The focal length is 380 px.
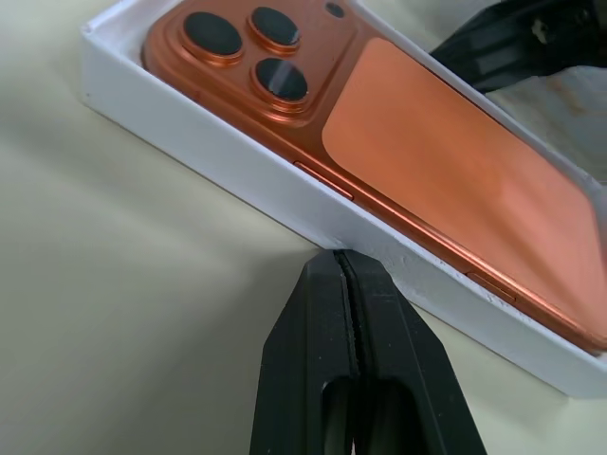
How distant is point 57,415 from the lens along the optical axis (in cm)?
6.5

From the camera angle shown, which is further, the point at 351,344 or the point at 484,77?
the point at 484,77

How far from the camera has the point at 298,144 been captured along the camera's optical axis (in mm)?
88

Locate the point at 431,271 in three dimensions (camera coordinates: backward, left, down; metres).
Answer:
(-0.094, -0.032, 0.011)

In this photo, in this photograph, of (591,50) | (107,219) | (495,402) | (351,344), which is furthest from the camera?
(591,50)

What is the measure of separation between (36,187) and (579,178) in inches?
7.54

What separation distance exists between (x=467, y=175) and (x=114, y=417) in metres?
0.11

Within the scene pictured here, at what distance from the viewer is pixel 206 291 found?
8.4cm

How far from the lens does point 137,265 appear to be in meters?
0.08

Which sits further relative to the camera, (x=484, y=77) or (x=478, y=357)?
(x=484, y=77)

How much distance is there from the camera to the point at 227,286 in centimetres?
8.7

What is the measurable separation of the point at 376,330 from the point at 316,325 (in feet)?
0.03

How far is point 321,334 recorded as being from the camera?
61mm

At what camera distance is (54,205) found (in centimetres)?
7.9

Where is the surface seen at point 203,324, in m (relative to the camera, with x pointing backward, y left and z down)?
(-0.081, 0.022, 0.021)

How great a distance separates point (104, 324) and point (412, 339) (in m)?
0.06

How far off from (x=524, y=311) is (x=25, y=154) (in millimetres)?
128

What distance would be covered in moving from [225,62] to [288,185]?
0.03 m

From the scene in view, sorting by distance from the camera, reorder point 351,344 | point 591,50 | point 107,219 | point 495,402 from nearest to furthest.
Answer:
point 351,344, point 107,219, point 495,402, point 591,50

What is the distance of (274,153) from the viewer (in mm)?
88

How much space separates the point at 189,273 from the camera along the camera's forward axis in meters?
0.08

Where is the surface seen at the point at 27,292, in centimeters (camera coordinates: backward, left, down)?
(-7.1, 5.3, 1.2)

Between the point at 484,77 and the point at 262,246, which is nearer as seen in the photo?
the point at 262,246
